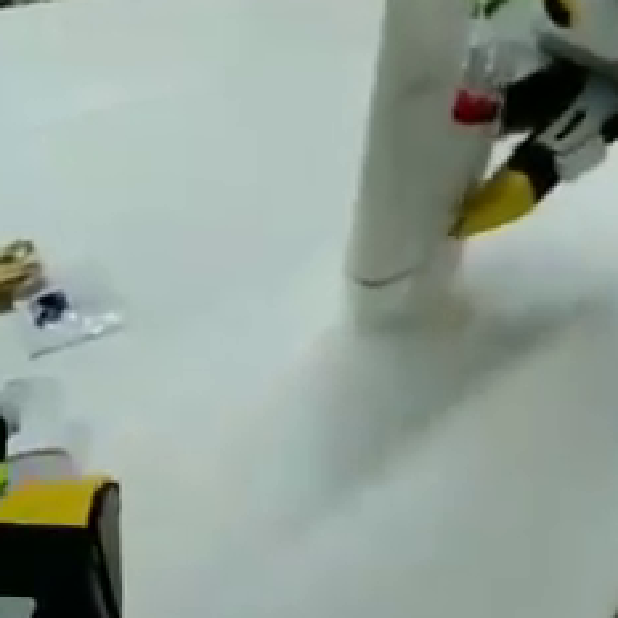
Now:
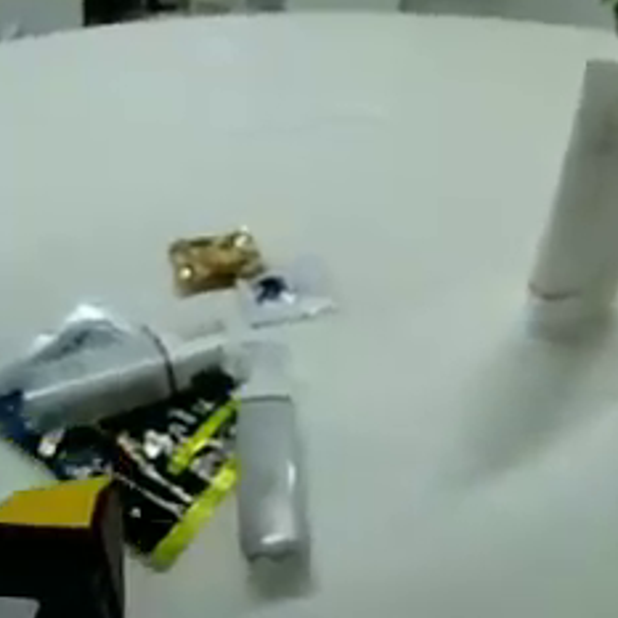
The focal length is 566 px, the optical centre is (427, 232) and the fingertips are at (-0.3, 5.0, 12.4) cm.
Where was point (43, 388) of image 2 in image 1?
out of view
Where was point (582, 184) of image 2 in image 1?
[397, 140]
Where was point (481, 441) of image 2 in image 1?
[305, 474]
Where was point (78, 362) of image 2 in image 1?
out of view
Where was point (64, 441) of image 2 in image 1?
out of view
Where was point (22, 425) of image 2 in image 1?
out of view
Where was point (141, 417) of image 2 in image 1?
out of view
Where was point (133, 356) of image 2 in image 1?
out of view
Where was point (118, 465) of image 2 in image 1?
out of view
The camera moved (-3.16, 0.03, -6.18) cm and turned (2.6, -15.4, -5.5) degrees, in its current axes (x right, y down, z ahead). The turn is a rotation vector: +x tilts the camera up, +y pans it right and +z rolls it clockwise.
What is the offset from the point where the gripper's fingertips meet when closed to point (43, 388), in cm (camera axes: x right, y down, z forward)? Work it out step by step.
In image 1: out of view, so can't triangulate
Depth ≈ 22.5 cm
Right of the camera ≈ -19.0 cm
Down from the camera ≈ 7.7 cm
Offset = (right, down, depth) - fingertips = (-19.0, 7.7, 22.5) - (-0.3, 5.0, 12.4) = (-18.7, 2.7, 10.1) cm
If I closed now, would that point be between the fingertips? no
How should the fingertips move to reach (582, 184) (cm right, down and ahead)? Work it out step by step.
In image 1: (397, 140)
Lens distortion: too large to triangulate
Depth ≈ 32.1 cm
Right of the camera ≈ 9.0 cm
Down from the camera ≈ -2.8 cm
Offset = (right, down, depth) - fingertips = (9.0, -2.8, 32.1) - (-0.3, 5.0, 12.4) = (9.3, -7.8, 19.7) cm
If I closed now, would that point be between the fingertips? no
